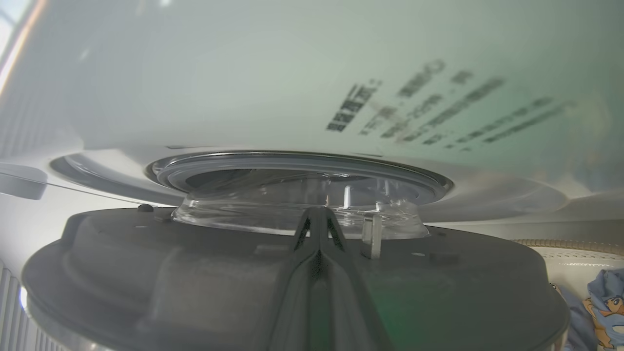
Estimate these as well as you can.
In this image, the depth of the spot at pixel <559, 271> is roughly 389 mm.
